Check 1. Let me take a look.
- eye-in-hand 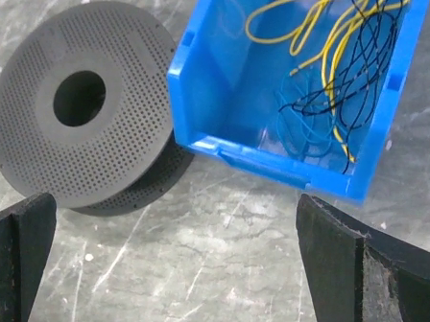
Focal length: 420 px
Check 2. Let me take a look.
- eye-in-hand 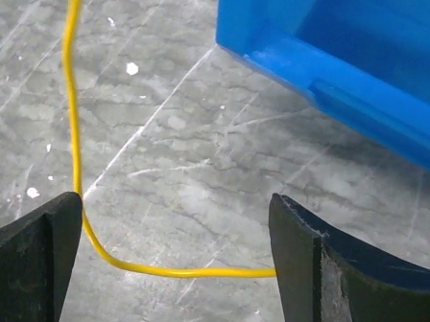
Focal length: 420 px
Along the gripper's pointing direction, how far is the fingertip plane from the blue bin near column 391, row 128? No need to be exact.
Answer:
14 millimetres.
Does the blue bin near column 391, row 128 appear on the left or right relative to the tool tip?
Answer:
From what I can see, right.
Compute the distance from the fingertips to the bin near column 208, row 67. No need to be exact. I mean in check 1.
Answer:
Around 202 millimetres to the bin near column 208, row 67.
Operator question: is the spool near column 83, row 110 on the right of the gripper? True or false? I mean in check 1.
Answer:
false
